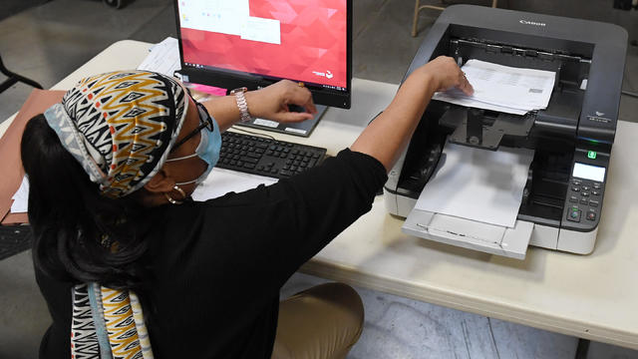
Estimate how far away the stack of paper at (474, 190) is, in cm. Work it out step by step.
Edge pixels: (424, 187), (520, 206)
Physical span ≈ 20.5 cm
Apparent span = √((520 - 424)² + (206 - 187)²) = 98 px
Focal length ≈ 610 px
Distance = focal length × physical span / apparent span = 610 × 20.5 / 98 = 127.6 cm
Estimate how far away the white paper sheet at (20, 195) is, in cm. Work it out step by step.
Edge pixels: (23, 176), (21, 213)
Physical span ≈ 8.4 cm
Apparent span = √((23 - 21)² + (213 - 176)²) = 37 px
Distance = focal length × physical span / apparent span = 610 × 8.4 / 37 = 138.5 cm
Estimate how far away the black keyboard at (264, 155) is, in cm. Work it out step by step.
Edge pixels: (222, 137), (327, 156)
Physical span ≈ 25.6 cm
Apparent span = √((327 - 222)² + (156 - 137)²) = 107 px
Distance = focal length × physical span / apparent span = 610 × 25.6 / 107 = 145.9 cm
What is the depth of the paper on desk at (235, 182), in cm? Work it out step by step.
Edge pixels: (192, 198), (276, 178)
Physical span ≈ 19.9 cm
Apparent span = √((276 - 192)² + (198 - 178)²) = 86 px
Distance = focal length × physical span / apparent span = 610 × 19.9 / 86 = 141.2 cm
